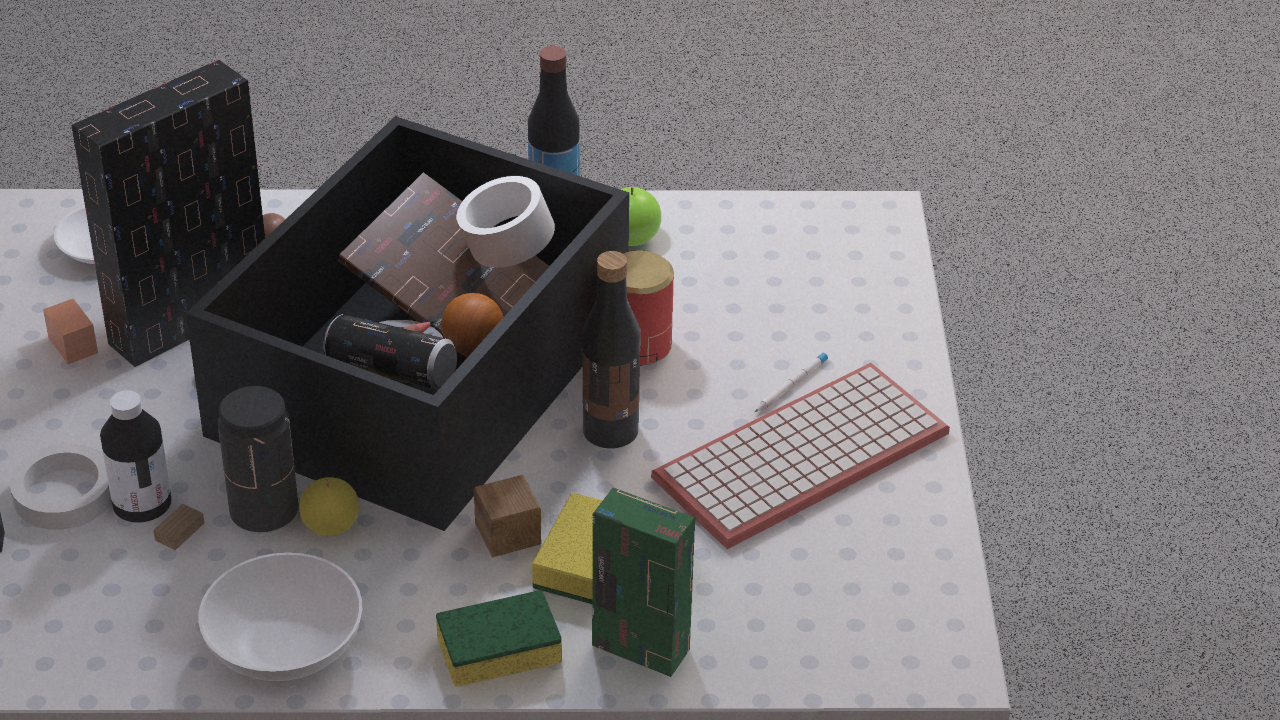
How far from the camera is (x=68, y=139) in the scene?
4204 mm

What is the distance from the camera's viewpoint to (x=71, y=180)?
4.113 metres

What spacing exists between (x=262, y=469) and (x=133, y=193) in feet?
1.134

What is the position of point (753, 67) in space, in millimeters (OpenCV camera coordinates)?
(207, -534, 4406)

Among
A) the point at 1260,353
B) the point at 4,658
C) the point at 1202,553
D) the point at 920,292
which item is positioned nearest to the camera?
the point at 4,658

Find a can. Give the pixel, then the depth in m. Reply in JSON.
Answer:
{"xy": [391, 351], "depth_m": 2.447}

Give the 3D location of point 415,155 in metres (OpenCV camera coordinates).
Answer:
(-0.254, -0.232, 2.732)

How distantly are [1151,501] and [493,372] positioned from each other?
1.437 metres

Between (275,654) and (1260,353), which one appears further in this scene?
(1260,353)

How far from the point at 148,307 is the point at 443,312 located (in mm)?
323

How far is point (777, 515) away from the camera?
2472 millimetres

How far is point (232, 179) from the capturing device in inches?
102.82

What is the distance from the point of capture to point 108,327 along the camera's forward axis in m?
2.658

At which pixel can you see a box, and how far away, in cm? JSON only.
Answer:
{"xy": [168, 202], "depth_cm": 256.3}

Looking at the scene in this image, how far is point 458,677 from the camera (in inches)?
90.36

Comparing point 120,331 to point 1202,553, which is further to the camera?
point 1202,553

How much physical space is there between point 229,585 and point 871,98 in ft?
7.385

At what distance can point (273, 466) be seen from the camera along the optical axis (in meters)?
2.402

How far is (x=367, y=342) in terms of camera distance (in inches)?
96.86
